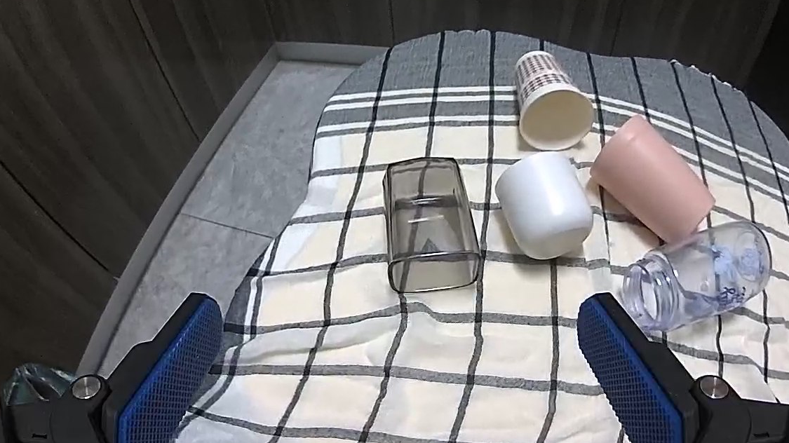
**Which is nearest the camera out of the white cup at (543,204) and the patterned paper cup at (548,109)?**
The white cup

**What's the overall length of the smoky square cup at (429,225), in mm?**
107 mm

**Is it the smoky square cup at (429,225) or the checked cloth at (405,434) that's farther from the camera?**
The smoky square cup

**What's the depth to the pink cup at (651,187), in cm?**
31.0 cm

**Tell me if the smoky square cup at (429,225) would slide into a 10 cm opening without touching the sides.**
Yes

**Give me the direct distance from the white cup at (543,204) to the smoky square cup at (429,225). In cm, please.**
10.0 cm

